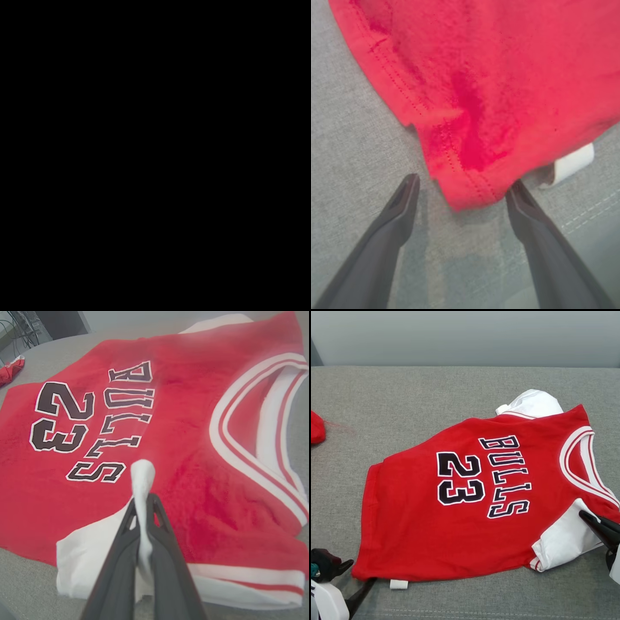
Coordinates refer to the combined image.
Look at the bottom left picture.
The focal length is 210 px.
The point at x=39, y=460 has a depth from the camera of 24.0cm.
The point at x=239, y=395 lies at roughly 20.1cm from the camera.
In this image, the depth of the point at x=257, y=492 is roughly 14.1cm.
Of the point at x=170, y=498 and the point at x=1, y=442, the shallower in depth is the point at x=170, y=498.
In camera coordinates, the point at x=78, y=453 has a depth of 22.6cm.
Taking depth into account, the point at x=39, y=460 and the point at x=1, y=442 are 7.3cm apart.
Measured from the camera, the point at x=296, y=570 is 11.2cm away.
